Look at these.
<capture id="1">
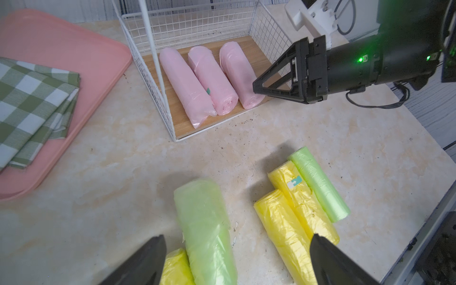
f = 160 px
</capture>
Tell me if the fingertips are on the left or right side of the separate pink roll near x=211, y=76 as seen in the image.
Right.
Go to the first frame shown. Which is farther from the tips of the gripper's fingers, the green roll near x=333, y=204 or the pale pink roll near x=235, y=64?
The pale pink roll.
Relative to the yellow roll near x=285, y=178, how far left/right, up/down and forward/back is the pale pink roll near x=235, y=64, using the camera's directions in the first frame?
Left 8.1 cm, up 20.1 cm, forward 5.7 cm.
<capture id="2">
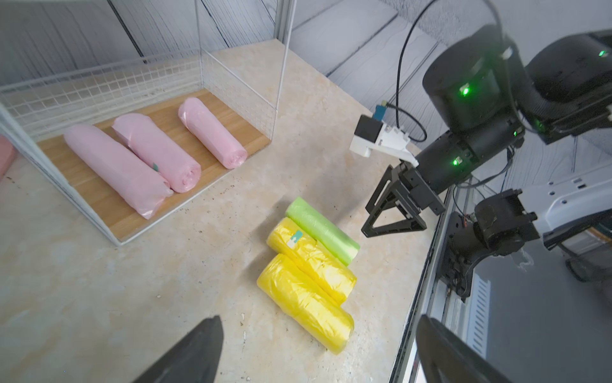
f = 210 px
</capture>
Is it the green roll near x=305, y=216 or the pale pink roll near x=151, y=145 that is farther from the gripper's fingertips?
The pale pink roll.
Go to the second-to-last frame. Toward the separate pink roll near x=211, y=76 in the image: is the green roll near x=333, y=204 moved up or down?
Up.
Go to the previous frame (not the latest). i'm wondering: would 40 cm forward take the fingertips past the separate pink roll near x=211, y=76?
Yes.
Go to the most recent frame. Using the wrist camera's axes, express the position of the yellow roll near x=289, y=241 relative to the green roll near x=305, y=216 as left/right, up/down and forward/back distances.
Left 1.9 cm, down 3.1 cm, back 3.1 cm.
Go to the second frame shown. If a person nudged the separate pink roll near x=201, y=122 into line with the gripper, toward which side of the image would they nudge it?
Right.
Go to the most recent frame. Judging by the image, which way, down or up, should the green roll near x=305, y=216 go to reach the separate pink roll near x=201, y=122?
Up.
